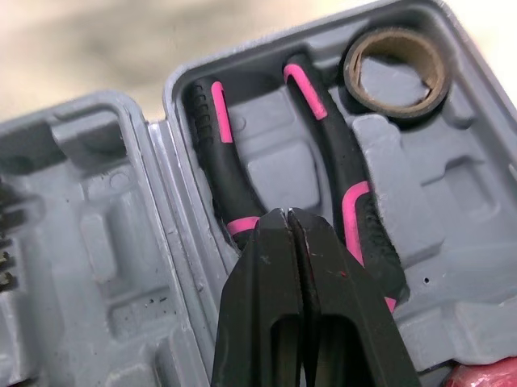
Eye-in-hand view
Would nudging the camera leftward bring the tape roll closer to the middle of the view?
[A] no [B] yes
-> A
Pushing the tape roll from its right side in the image, would it travel toward the edge or the middle of the photo?
[A] the middle [B] the edge
-> A
